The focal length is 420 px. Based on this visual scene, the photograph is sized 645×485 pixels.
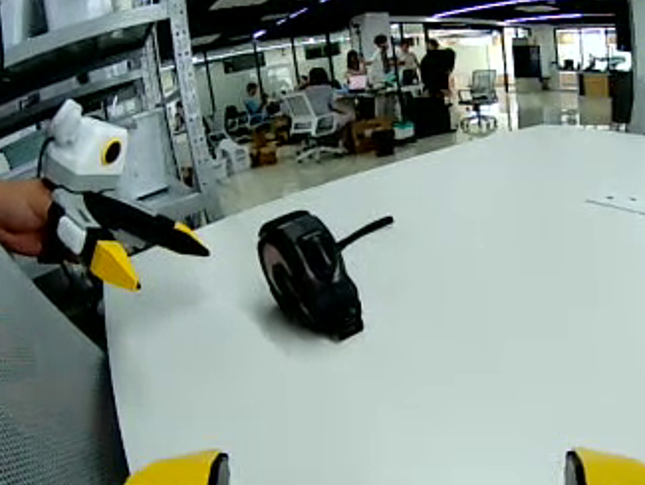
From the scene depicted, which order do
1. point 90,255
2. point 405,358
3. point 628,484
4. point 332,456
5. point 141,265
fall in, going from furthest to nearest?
point 141,265 → point 90,255 → point 405,358 → point 332,456 → point 628,484

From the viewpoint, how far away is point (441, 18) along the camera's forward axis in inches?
201.16

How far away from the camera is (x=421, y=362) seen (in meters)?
0.267

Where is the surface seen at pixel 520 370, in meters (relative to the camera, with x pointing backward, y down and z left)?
(-0.233, 0.081, -0.123)

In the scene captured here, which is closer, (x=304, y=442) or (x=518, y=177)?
(x=304, y=442)

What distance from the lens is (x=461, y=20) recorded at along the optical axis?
5036 mm

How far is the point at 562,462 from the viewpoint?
0.163 meters

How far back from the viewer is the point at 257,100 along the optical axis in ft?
18.599

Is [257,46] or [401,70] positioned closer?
[401,70]

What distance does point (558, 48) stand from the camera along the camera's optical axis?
478.7 centimetres

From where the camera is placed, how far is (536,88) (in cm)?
500.6

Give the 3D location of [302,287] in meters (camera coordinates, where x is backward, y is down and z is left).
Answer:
(-0.315, 0.033, 0.015)

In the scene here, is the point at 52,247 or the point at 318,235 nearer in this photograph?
the point at 318,235

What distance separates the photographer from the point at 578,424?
18.0 cm

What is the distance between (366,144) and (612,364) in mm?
4866

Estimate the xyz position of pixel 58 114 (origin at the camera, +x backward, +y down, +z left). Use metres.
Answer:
(-0.322, -0.118, 0.252)

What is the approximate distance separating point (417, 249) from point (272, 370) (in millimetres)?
217

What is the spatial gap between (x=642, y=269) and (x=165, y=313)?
0.473 metres

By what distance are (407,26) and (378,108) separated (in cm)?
137.6

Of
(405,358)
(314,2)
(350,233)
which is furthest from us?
(314,2)

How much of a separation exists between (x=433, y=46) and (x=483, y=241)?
548.2 centimetres

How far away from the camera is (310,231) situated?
32.2cm

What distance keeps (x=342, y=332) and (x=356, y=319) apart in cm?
1.6
